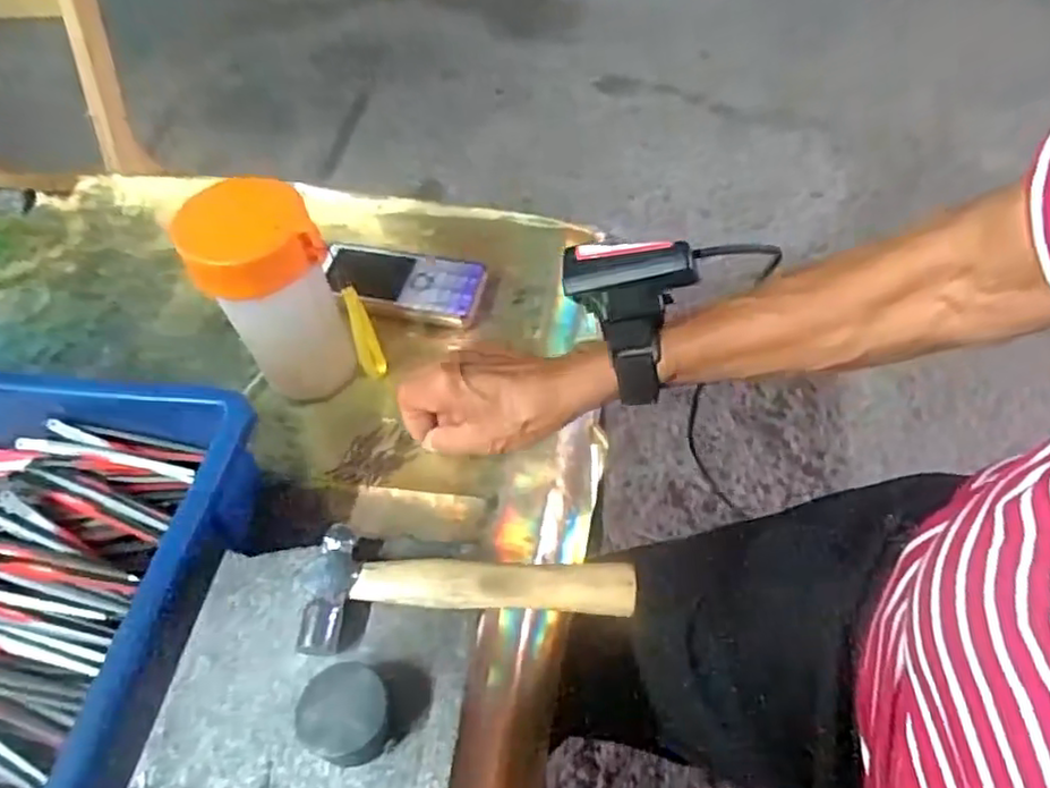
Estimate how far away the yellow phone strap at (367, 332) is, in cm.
46.0
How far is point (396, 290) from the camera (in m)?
0.513
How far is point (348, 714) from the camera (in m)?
0.292
